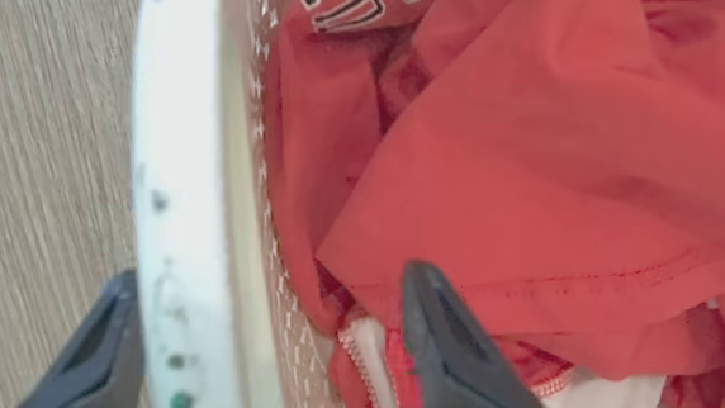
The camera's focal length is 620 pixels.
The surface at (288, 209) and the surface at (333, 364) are 6.0 centimeters apart.
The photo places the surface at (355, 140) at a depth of 19.3 centimeters.
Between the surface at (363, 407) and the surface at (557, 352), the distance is 6.5 centimeters.
